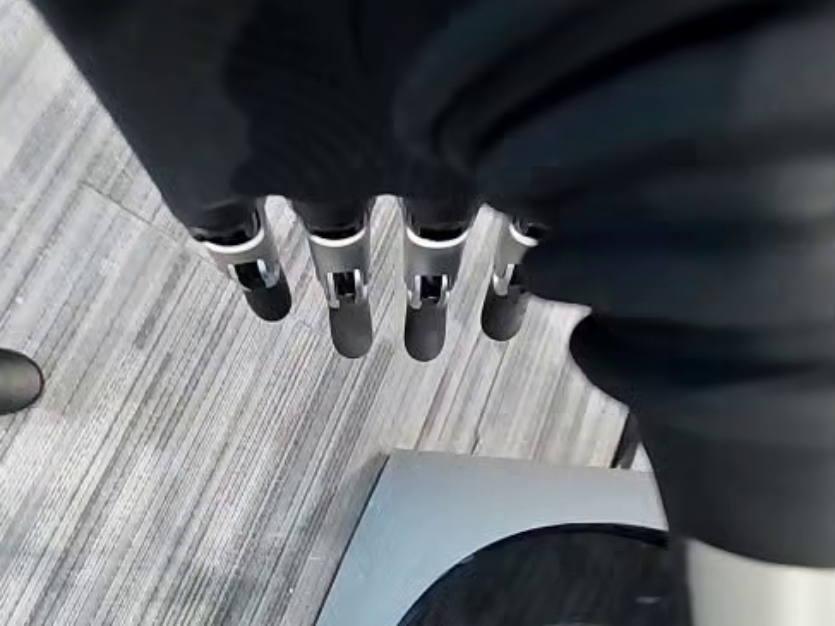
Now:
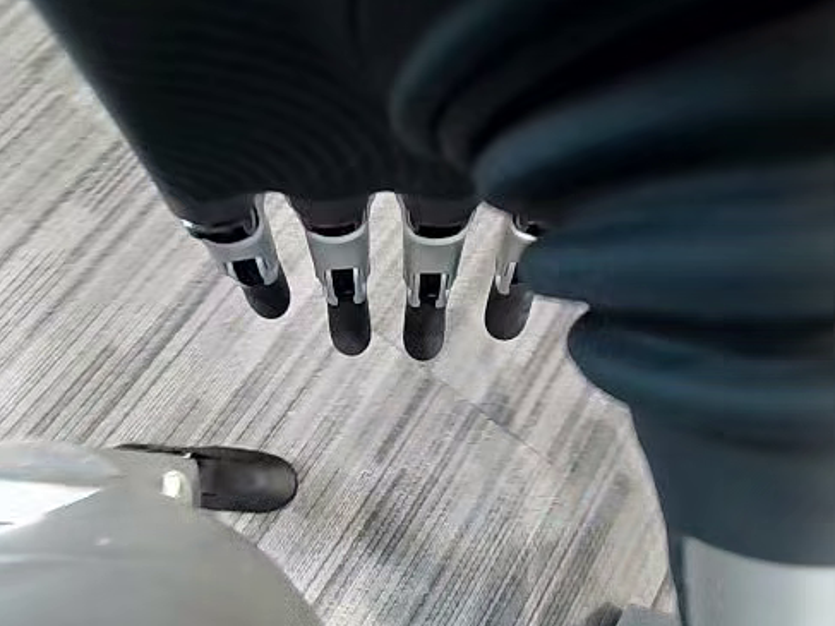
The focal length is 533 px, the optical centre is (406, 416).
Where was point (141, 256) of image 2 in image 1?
out of view
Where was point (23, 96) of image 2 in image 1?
out of view
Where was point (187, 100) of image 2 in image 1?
on the gripper
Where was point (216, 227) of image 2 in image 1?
on the gripper
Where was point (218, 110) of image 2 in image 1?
on the gripper
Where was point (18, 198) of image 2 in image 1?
out of view
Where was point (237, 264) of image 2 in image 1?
on the gripper
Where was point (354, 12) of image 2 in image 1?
on the gripper
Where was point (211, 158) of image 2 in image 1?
on the gripper
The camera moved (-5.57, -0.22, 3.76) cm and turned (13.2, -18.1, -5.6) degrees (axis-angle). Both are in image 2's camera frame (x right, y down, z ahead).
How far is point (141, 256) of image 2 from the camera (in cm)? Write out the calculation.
Match in image 1: out of view, so can't triangulate
Estimated depth ≈ 53.1 cm
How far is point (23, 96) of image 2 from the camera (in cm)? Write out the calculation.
Match in image 1: out of view, so can't triangulate
Estimated depth ≈ 53.3 cm
